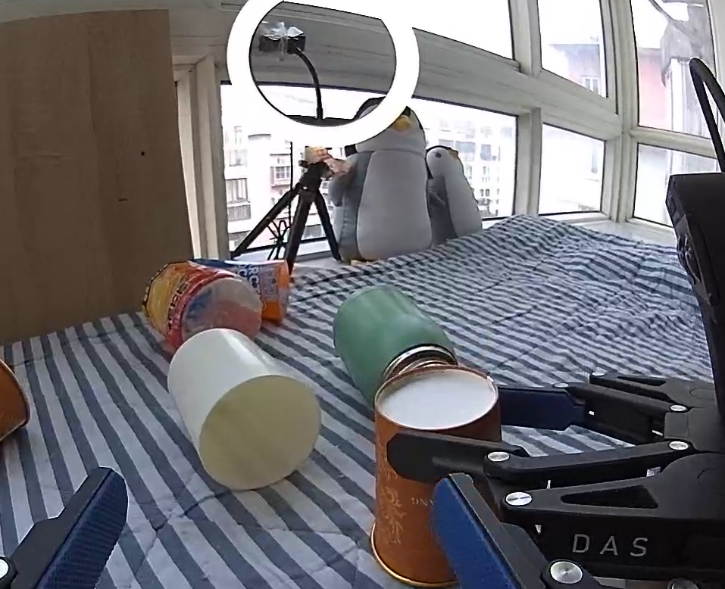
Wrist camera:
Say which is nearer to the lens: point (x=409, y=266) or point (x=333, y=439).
point (x=333, y=439)

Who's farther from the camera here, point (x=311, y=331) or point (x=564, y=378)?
point (x=311, y=331)

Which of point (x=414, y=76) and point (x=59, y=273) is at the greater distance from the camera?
point (x=414, y=76)

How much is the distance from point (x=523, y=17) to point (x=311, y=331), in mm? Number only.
1089

